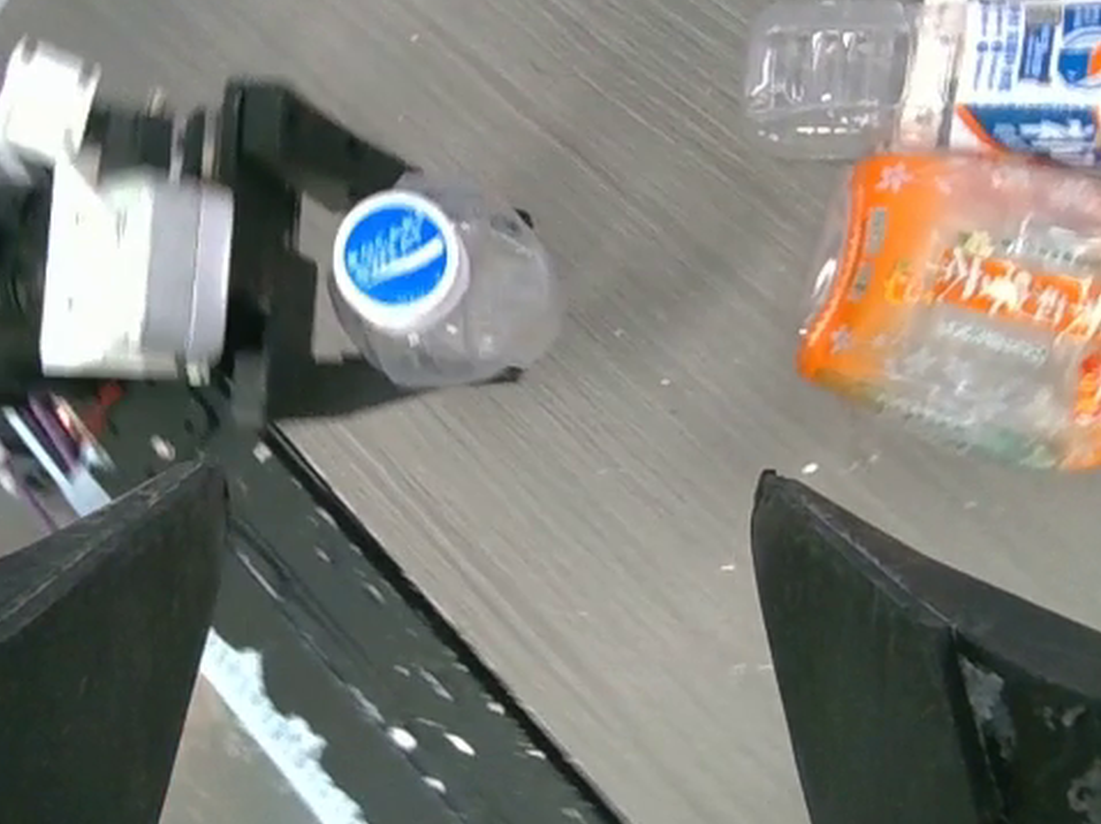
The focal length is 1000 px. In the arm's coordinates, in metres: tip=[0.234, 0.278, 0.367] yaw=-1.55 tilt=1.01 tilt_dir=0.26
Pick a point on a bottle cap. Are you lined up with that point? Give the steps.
Bottle cap: pixel (399, 242)
Spot straight below the gripper: (750, 468)
Error right in the picture ≈ -0.047 m
Error up in the picture ≈ 0.054 m
Picture right, in the arm's axes = (cos(yaw), sin(yaw)) = (cos(-1.55), sin(-1.55)) = (0.021, -1.000)
Picture up, in the arm's axes = (-sin(yaw), cos(yaw)) = (1.000, 0.021)
Move = error right · picture right + error up · picture up = -0.047 · (0.021, -1.000) + 0.054 · (1.000, 0.021) = (0.053, 0.048) m
Target = tip + move = (0.234, 0.278) + (0.053, 0.048) = (0.287, 0.326) m
Length of the move = √(0.053² + 0.048²) = 0.072 m
Lined up (within 0.02 m)? 0.072 ≥ 0.02, so no
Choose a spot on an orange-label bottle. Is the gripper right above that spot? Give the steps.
Orange-label bottle: pixel (1010, 304)
Spot straight below the gripper: (750, 468)
Error right in the picture ≈ 0.109 m
Error up in the picture ≈ 0.067 m
Picture right, in the arm's axes = (cos(yaw), sin(yaw)) = (cos(-1.55), sin(-1.55)) = (0.021, -1.000)
Picture up, in the arm's axes = (-sin(yaw), cos(yaw)) = (1.000, 0.021)
Move = error right · picture right + error up · picture up = 0.109 · (0.021, -1.000) + 0.067 · (1.000, 0.021) = (0.069, -0.108) m
Target = tip + move = (0.234, 0.278) + (0.069, -0.108) = (0.303, 0.170) m
Length of the move = √(0.069² + (-0.108)²) = 0.128 m
Lined up (within 0.02 m)? 0.128 ≥ 0.02, so no
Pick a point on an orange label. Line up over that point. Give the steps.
Orange label: pixel (922, 263)
Spot straight below the gripper: (750, 468)
Error right in the picture ≈ 0.077 m
Error up in the picture ≈ 0.083 m
Picture right, in the arm's axes = (cos(yaw), sin(yaw)) = (cos(-1.55), sin(-1.55)) = (0.021, -1.000)
Picture up, in the arm's axes = (-sin(yaw), cos(yaw)) = (1.000, 0.021)
Move = error right · picture right + error up · picture up = 0.077 · (0.021, -1.000) + 0.083 · (1.000, 0.021) = (0.085, -0.075) m
Target = tip + move = (0.234, 0.278) + (0.085, -0.075) = (0.319, 0.203) m
Length of the move = √(0.085² + (-0.075)²) = 0.113 m
Lined up before moving (within 0.02 m)? 0.113 ≥ 0.02, so no
